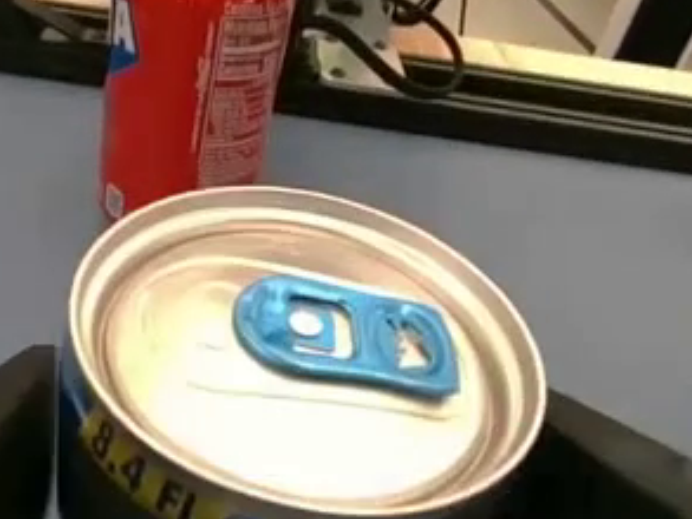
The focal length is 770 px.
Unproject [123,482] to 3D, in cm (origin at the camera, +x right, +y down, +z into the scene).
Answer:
(-2.1, 2.2, 7.1)

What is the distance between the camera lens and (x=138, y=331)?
79 millimetres

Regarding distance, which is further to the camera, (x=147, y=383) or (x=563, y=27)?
(x=563, y=27)

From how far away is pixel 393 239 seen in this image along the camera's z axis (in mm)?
100

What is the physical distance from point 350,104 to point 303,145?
43mm

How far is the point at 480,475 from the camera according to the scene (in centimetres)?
7.8

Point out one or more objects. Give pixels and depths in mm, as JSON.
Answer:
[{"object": "can", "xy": [294, 399], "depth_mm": 78}]

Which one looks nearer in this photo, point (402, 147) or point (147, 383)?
point (147, 383)

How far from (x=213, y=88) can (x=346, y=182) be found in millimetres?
126

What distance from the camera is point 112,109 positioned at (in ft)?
0.90

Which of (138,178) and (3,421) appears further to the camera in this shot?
(138,178)

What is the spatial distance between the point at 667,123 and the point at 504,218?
19.0 cm

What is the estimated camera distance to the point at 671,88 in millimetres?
537

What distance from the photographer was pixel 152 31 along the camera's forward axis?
9.82 inches

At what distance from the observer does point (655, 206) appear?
428 millimetres

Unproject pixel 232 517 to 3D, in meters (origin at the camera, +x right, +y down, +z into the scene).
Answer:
(-0.010, 0.023, 0.068)

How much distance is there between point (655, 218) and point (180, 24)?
271mm

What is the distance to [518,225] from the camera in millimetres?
382
